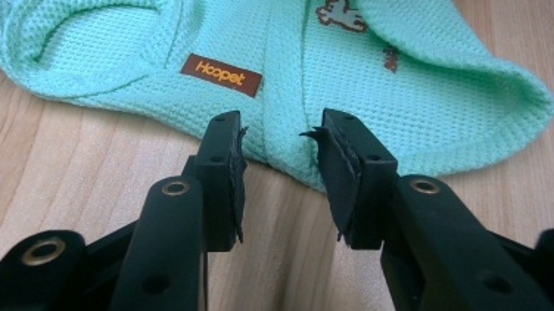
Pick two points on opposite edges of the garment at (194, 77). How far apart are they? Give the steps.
True size ~ 18.3 cm
Edge pixels: (11, 77), (535, 77)
Size in pixels = 535 - 11 = 524 px
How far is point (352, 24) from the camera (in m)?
0.139
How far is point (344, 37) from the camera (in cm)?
13.5
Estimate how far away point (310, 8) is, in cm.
14.3
